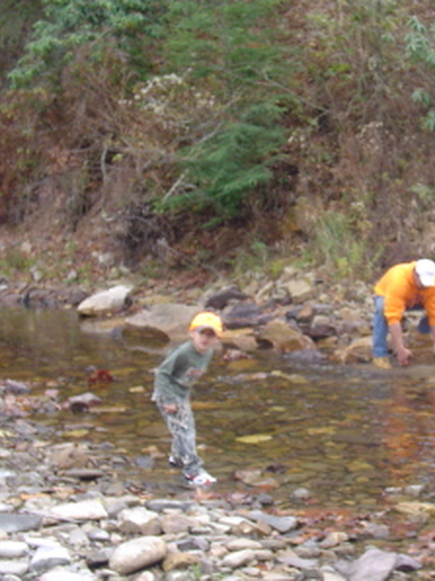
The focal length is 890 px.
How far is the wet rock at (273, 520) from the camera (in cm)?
509.0
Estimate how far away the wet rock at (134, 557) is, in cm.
421.5
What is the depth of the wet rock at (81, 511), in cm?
488.3
